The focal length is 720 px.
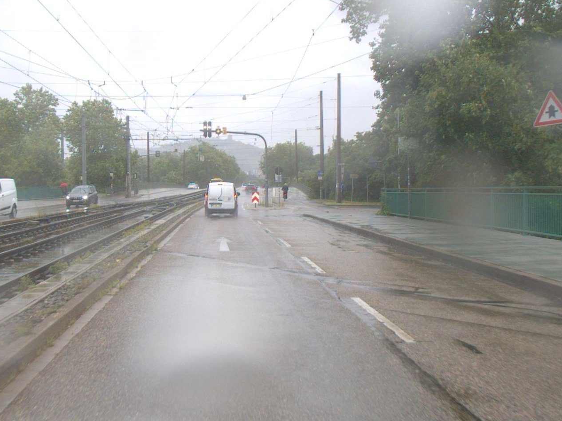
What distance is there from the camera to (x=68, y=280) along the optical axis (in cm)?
1017

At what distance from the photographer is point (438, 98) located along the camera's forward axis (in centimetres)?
2866

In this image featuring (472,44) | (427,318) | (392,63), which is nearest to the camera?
(427,318)

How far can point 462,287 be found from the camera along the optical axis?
1132 centimetres

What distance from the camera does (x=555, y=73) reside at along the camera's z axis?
3401cm

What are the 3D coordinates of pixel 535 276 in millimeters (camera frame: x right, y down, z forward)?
(4055, 991, 11735)

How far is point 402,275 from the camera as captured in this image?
1291cm

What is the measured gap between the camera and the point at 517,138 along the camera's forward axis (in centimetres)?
2669

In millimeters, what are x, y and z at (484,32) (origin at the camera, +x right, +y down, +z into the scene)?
(11122, -9316, 39690)

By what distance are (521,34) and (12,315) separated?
3404cm

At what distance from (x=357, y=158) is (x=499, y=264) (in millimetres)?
60635

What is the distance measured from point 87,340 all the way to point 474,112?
74.0 feet

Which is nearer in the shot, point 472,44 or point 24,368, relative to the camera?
point 24,368

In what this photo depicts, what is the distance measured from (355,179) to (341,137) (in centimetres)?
658

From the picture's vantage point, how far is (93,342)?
274 inches

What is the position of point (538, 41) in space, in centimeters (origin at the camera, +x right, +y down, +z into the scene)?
(1255, -790, 3554)

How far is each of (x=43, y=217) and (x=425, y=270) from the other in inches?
970

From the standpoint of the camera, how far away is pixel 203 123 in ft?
175

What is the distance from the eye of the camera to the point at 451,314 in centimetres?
906

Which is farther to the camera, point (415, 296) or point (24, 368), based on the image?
point (415, 296)

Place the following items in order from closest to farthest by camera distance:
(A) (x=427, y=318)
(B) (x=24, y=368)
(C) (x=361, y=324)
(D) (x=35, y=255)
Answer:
(B) (x=24, y=368) < (C) (x=361, y=324) < (A) (x=427, y=318) < (D) (x=35, y=255)

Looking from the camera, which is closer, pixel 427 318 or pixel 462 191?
pixel 427 318

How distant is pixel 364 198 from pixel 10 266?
2424 inches
